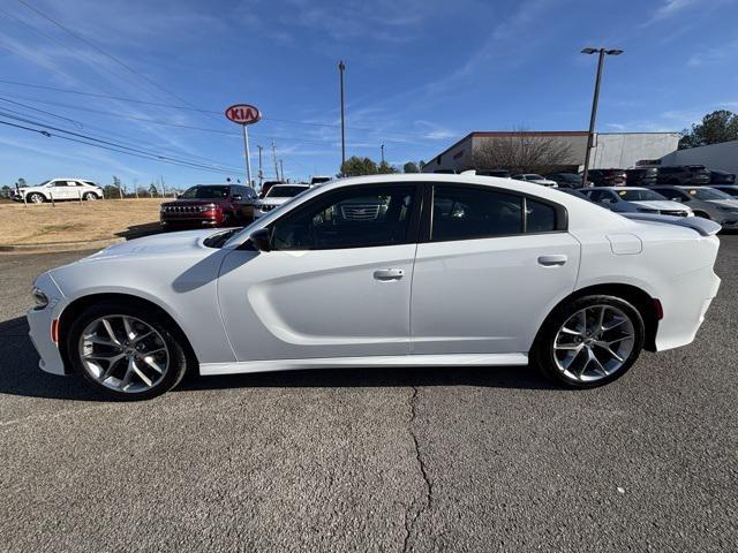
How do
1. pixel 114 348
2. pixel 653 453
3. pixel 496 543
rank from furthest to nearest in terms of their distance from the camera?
pixel 114 348
pixel 653 453
pixel 496 543

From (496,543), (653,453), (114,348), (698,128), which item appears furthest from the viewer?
(698,128)

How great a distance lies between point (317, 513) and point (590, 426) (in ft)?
5.81

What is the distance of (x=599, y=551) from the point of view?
156 cm

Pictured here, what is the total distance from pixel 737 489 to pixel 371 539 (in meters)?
1.86

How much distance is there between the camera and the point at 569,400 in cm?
262

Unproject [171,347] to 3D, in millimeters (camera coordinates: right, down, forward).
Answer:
(-1397, 501, 2584)

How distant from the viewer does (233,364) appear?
2.62m

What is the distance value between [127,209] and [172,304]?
20.4 meters

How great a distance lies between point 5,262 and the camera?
8.17 m

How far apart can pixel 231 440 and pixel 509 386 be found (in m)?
2.01

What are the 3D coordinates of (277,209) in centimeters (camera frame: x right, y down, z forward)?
(-66, -48, 262)

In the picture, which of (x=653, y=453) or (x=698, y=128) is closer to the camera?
(x=653, y=453)

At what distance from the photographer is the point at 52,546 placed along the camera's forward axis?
1611 mm

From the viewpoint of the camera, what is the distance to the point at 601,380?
2.74 metres

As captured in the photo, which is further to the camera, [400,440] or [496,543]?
[400,440]

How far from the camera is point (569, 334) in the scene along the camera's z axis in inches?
107

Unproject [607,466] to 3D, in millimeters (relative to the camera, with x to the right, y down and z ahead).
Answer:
(1323, 1054, 2031)

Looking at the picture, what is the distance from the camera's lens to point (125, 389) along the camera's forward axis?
2672 millimetres

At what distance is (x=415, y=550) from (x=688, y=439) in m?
1.85

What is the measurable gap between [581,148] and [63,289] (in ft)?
164

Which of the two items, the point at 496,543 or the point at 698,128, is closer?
the point at 496,543

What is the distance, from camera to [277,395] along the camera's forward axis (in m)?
2.73
